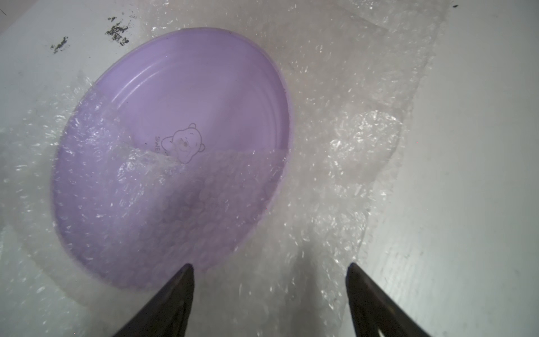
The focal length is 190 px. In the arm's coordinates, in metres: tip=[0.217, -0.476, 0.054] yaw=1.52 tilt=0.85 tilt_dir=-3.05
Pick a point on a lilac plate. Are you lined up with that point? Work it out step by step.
Lilac plate: at (189, 101)
Going straight down, the gripper lands at: (277, 264)
Error right in the image ≈ -0.082 m
Error up in the image ≈ 0.133 m
Image right, in the arm's axes = (cos(yaw), sin(yaw)) = (cos(1.52), sin(1.52)) = (0.051, 0.999)
Image up, in the arm's axes = (-sin(yaw), cos(yaw)) = (-0.999, 0.051)
Move = error right × image right + error up × image up = -0.082 × (0.051, 0.999) + 0.133 × (-0.999, 0.051) = (-0.137, -0.075) m
New position = tip + move = (0.217, -0.476) + (-0.137, -0.075) = (0.080, -0.551) m
Length of the move = √((-0.137)² + (-0.075)²) = 0.156 m
Lined up (within 0.02 m)? 0.156 ≥ 0.02, so no
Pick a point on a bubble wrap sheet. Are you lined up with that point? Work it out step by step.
Bubble wrap sheet: at (349, 50)
Going straight down, the gripper lands at: (277, 264)
Error right in the image ≈ 0.070 m
Error up in the image ≈ 0.165 m
Image right, in the arm's axes = (cos(yaw), sin(yaw)) = (cos(1.52), sin(1.52)) = (0.051, 0.999)
Image up, in the arm's axes = (-sin(yaw), cos(yaw)) = (-0.999, 0.051)
Move = error right × image right + error up × image up = 0.070 × (0.051, 0.999) + 0.165 × (-0.999, 0.051) = (-0.161, 0.078) m
New position = tip + move = (0.217, -0.476) + (-0.161, 0.078) = (0.056, -0.398) m
Length of the move = √((-0.161)² + 0.078²) = 0.179 m
Lined up (within 0.02 m)? 0.179 ≥ 0.02, so no
